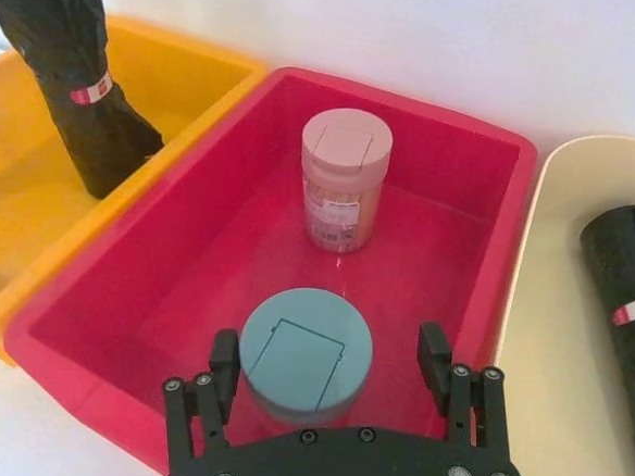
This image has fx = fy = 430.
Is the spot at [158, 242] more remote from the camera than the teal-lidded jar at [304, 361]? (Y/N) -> Y
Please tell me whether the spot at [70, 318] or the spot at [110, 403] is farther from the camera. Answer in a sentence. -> The farther one is the spot at [70, 318].
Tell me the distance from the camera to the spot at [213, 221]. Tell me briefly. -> Roughly 11.0 in.
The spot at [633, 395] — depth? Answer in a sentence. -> I'd say 8.6 in.
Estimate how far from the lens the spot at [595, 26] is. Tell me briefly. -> About 9.1 in from the camera.
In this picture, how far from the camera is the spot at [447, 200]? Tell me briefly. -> About 12.2 in from the camera.
